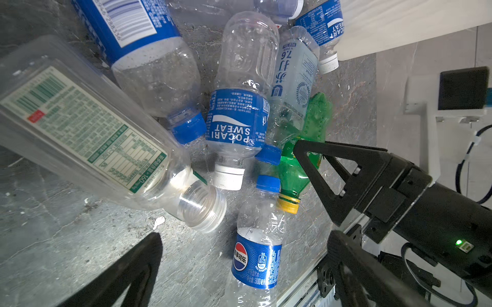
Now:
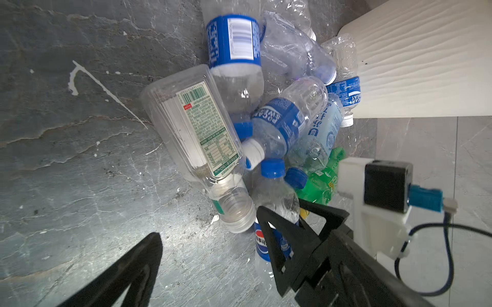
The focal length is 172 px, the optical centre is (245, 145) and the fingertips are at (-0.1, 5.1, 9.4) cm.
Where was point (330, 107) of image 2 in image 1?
[295, 48]
